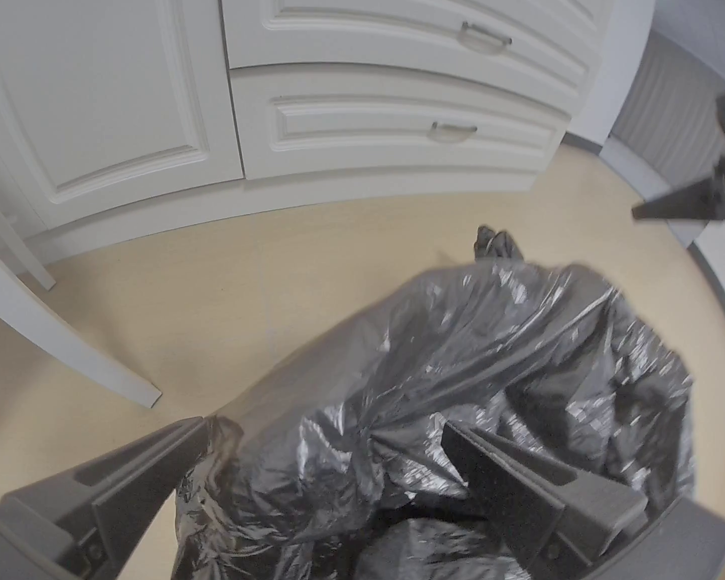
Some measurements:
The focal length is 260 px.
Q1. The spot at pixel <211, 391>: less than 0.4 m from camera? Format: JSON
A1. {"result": true}

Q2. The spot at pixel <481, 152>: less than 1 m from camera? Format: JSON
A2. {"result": true}

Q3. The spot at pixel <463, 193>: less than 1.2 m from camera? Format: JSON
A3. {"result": true}

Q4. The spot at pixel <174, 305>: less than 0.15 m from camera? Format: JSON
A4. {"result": false}

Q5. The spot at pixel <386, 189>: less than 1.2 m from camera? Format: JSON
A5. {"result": true}

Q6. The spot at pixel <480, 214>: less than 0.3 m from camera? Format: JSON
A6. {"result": false}

